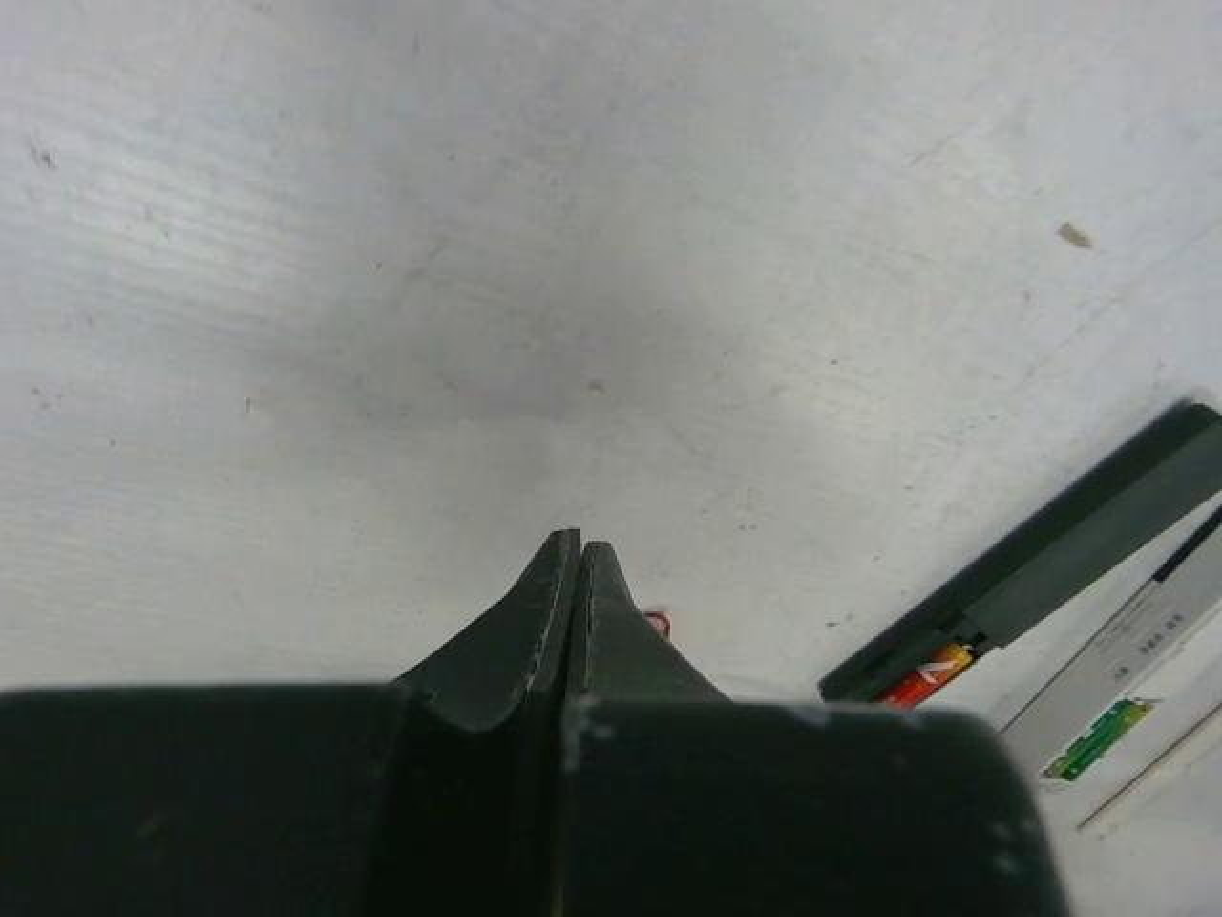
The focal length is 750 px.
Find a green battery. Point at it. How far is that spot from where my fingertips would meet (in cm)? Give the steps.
Where the fingertips would meet: pixel (581, 553), depth ≈ 14.9 cm
Green battery: pixel (1127, 711), depth ≈ 28.2 cm
Forward = object depth - fingertip depth = 28.2 - 14.9 = 13.3 cm
Right of the fingertips ≈ 20.3 cm
Down from the fingertips ≈ 7.6 cm
Straight-line distance = √(forward² + right² + down²) = √(13.3² + 20.3² + 7.6²) = 25.4 cm
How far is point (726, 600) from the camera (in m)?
0.23
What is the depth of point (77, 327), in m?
0.14
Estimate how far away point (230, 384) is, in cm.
15.6
